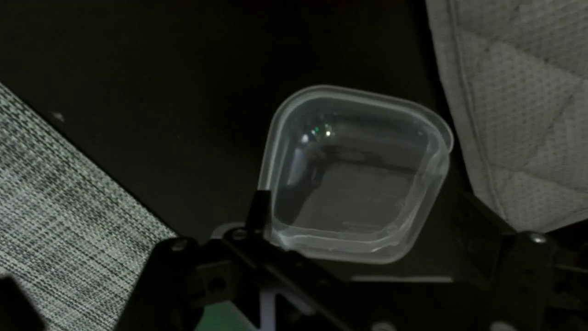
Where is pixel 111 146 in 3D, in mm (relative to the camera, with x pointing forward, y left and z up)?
(163, 89, 10)

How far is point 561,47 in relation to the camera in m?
0.152

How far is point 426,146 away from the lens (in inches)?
6.85

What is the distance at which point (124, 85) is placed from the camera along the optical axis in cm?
14.9

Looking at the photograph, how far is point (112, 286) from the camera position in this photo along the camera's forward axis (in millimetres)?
201

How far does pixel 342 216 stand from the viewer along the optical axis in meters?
0.192

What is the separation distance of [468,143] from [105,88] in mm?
175

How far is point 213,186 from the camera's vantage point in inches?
7.01

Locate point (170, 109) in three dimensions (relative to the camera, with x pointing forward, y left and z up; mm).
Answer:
(156, 59, 27)

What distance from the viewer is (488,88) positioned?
158mm

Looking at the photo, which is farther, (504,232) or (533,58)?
(533,58)

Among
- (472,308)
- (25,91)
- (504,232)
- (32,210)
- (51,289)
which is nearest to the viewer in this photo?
(472,308)

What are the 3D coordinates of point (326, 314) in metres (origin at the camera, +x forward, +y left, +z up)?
(0.074, -0.007, -0.032)

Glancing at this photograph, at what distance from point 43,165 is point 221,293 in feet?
0.370

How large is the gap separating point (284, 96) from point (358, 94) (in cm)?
3.5

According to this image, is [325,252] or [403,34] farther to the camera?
[325,252]

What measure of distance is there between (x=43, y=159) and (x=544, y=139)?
24.8 cm

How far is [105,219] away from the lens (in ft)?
0.584

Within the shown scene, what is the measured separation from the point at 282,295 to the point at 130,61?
11.8cm

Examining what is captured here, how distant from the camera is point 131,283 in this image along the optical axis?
20.2 centimetres

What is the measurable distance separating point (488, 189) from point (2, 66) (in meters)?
0.240

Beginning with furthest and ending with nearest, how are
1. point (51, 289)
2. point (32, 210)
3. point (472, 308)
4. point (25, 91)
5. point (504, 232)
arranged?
point (51, 289) → point (32, 210) → point (25, 91) → point (504, 232) → point (472, 308)

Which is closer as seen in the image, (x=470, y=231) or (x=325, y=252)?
(x=470, y=231)
